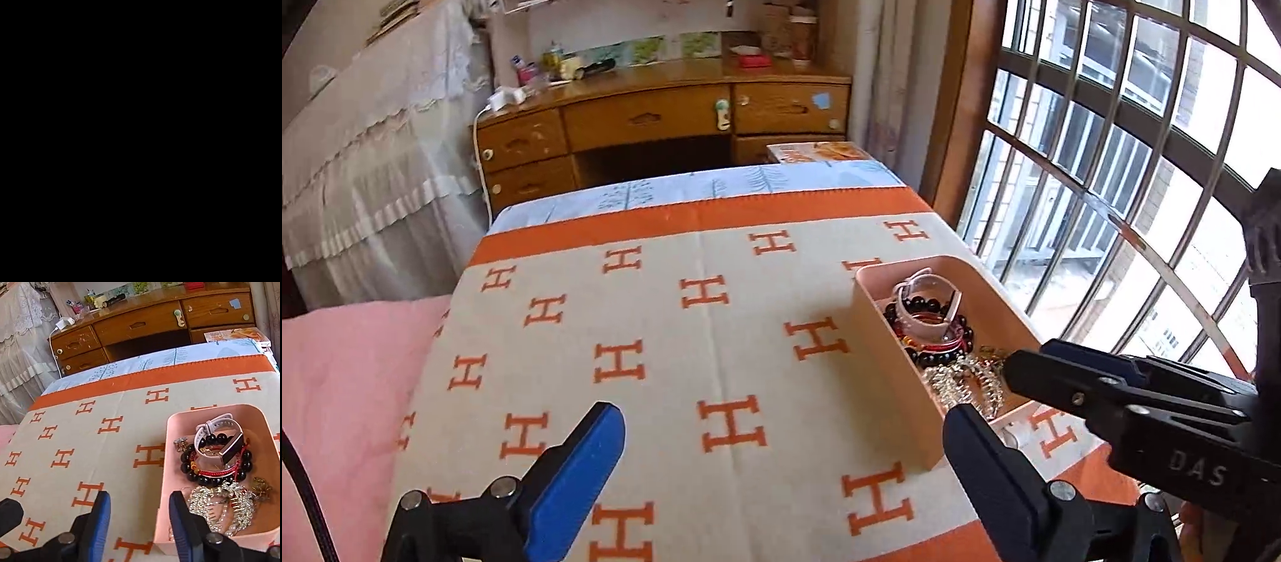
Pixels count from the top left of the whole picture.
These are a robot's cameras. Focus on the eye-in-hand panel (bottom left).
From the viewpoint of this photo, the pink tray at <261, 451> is 0.241 meters away.
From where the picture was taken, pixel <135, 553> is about 0.209 meters away.
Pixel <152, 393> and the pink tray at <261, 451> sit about 0.249 meters from each other.
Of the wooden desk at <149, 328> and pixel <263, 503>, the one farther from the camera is the wooden desk at <149, 328>.
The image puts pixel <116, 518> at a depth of 0.251 meters.
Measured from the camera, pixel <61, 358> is 1.270 meters away.
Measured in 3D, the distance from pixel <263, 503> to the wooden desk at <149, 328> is 1.014 meters.
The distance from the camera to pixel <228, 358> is 0.443 meters.
